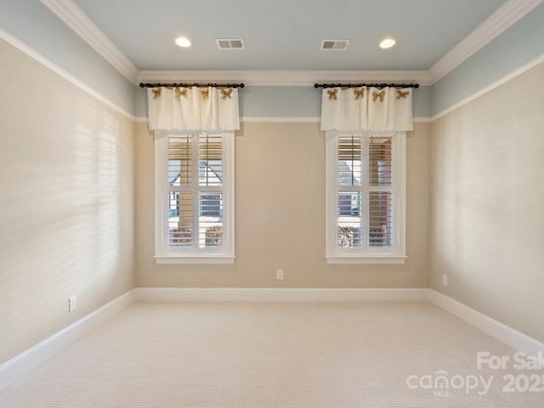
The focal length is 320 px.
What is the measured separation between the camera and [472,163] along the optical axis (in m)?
3.20

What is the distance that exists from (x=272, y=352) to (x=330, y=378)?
547 millimetres

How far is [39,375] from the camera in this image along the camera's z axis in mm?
2327

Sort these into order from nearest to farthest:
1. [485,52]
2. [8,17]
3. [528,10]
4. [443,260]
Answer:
[8,17] < [528,10] < [485,52] < [443,260]

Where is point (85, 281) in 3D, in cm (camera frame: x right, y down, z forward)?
(-174, 72, 296)

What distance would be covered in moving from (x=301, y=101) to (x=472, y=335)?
3.02 meters

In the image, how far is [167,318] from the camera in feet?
10.9

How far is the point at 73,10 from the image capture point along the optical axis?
2.67m

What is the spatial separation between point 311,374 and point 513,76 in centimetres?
296

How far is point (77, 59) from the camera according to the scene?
2.86m

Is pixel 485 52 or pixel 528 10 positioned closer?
pixel 528 10

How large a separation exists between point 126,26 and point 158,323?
2.87 m

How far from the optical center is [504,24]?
278 cm

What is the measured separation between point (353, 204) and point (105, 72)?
3.10m

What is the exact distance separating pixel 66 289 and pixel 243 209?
1.94m

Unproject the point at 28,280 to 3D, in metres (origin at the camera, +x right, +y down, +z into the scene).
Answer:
(-1.79, 0.56, 2.33)

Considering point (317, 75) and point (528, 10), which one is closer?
point (528, 10)

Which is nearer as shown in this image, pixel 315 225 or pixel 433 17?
pixel 433 17

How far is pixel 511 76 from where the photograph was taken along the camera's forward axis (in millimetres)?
2752

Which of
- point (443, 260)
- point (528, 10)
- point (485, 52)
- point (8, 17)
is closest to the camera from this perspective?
point (8, 17)

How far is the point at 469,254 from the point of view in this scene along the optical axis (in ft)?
10.6

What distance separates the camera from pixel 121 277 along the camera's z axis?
3.58 m

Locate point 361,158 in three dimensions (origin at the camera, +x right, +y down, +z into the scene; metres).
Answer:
(1.10, -0.56, 3.90)
